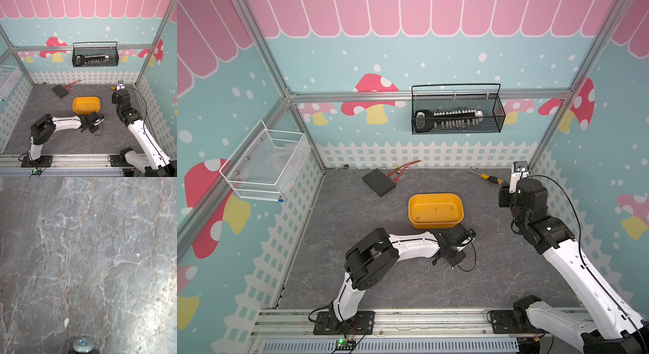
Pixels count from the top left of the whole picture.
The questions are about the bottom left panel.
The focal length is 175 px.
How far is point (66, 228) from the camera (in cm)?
9.9
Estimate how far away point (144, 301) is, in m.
0.10
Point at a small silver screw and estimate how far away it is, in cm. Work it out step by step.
Position in the image: (82, 345)
Edges: (72, 345), (94, 344)
Span in the image = √((94 − 72)² + (345 − 344)²) = 22 px
Physical span ≈ 1.3 cm
Distance from the camera = focal length × physical span / span in the image = 175 × 1.3 / 22 = 10.3 cm
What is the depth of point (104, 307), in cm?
9.8
